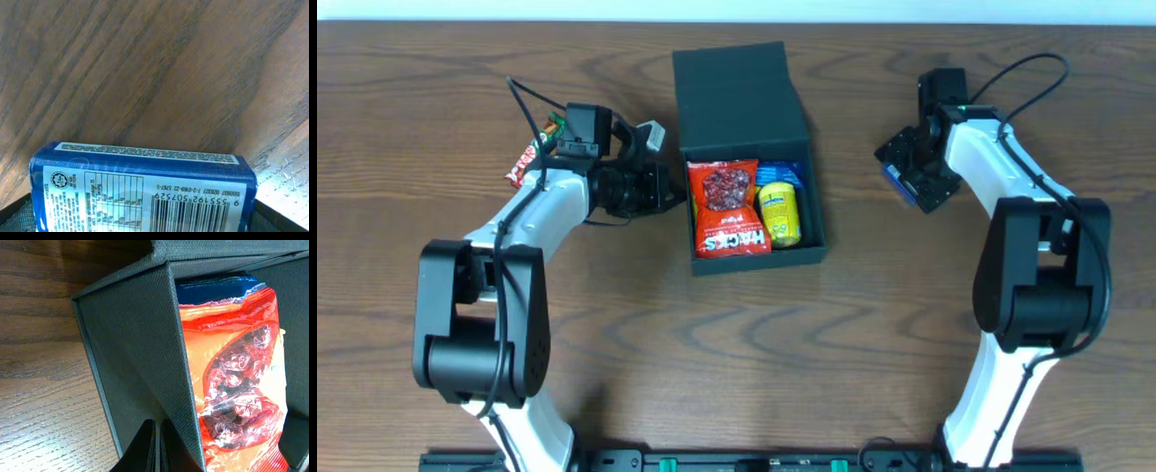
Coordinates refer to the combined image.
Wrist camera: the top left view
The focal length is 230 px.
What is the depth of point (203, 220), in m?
0.075
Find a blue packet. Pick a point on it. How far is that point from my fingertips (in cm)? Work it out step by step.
Where the fingertips would meet: pixel (131, 210), depth ~ 9.5 cm
Blue packet: pixel (141, 194), depth ~ 7.6 cm
Ahead = object depth - fingertip depth = 7.6 - 9.5 = -1.9 cm
Right of the fingertips ~ 0.3 cm
Down from the fingertips ~ -1.2 cm
Distance = sqrt(ahead**2 + right**2 + down**2) = sqrt((-1.9)**2 + 0.3**2 + (-1.2)**2) = 2.3 cm
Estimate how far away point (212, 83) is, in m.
0.084
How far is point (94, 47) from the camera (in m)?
0.087
